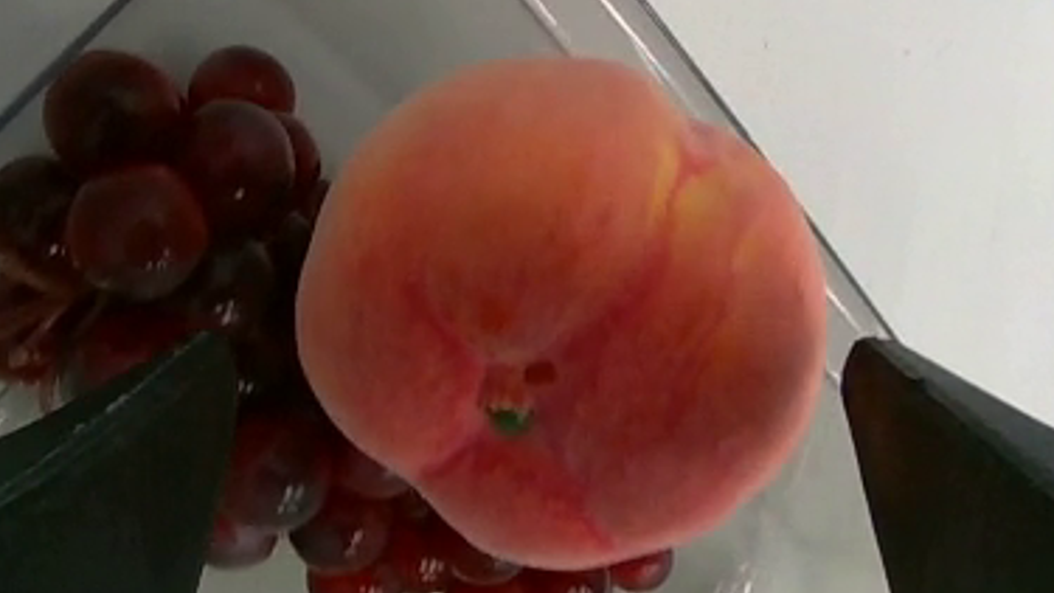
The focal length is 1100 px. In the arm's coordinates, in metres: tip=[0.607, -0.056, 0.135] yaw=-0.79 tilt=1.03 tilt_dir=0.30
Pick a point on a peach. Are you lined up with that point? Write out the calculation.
Peach: at (560, 307)
Going straight down, the gripper lands at: (546, 368)
Error right in the picture ~ -0.001 m
Error up in the picture ~ 0.008 m
Picture right, in the arm's axes = (cos(yaw), sin(yaw)) = (cos(-0.79), sin(-0.79)) = (0.704, -0.710)
Picture up, in the arm's axes = (-sin(yaw), cos(yaw)) = (0.710, 0.704)
Move = error right * picture right + error up * picture up = -0.001 * (0.704, -0.710) + 0.008 * (0.710, 0.704) = (0.005, 0.006) m
New position = tip + move = (0.607, -0.056) + (0.005, 0.006) = (0.612, -0.050) m
Distance to move = sqrt(0.005**2 + 0.006**2) = 0.008 m
Lined up (within 0.02 m)? 0.008 < 0.02, so yes
